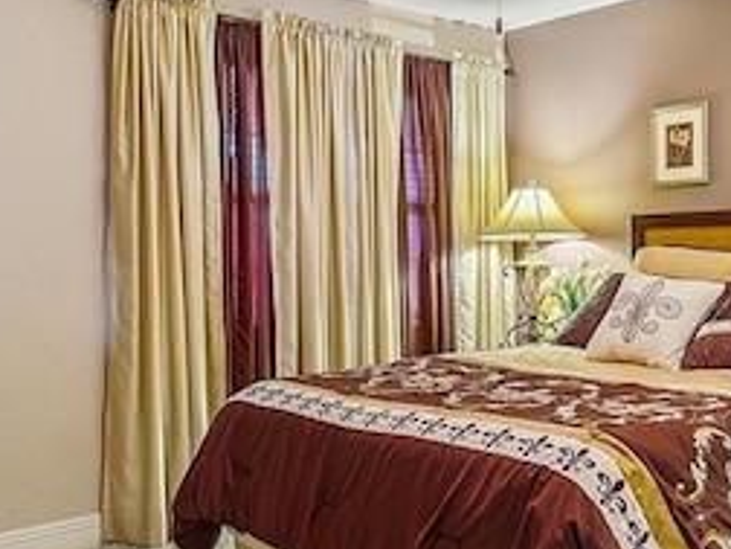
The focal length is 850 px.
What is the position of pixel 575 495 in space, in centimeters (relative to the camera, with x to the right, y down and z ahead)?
(42, 44, 163)

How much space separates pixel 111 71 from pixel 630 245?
2.55 metres

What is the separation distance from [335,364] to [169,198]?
113 centimetres

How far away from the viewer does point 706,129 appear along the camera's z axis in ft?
12.8

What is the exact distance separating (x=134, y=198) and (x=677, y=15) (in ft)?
8.84

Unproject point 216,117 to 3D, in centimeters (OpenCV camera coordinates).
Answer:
(-63, -70, 397)

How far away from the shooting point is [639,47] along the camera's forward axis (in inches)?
167

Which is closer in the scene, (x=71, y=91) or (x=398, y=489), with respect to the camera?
(x=398, y=489)

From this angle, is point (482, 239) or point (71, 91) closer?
point (71, 91)

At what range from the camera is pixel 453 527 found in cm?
184

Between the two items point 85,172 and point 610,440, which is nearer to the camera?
point 610,440

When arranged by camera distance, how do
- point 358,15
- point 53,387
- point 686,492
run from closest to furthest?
point 686,492 < point 53,387 < point 358,15

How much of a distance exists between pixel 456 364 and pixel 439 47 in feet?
7.95

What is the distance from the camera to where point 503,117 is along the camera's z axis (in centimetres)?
499

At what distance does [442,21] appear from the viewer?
4.82 meters

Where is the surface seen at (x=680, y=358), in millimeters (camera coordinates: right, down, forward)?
(1135, 304, 2887)

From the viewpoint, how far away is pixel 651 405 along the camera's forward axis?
84.4 inches

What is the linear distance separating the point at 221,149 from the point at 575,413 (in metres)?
2.44

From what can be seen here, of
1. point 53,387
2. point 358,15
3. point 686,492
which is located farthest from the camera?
point 358,15

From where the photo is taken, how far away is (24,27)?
3.66m

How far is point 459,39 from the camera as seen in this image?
4.89 meters

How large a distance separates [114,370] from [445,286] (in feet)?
5.85

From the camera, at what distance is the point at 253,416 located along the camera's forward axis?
266 centimetres
